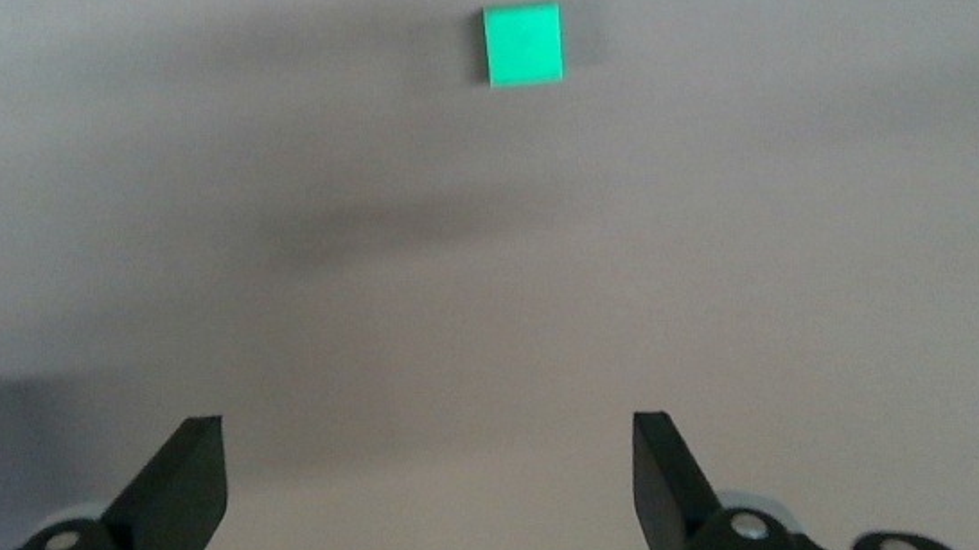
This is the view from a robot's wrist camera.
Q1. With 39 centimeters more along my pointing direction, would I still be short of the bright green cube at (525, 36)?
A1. no

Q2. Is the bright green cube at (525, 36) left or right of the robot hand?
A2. right

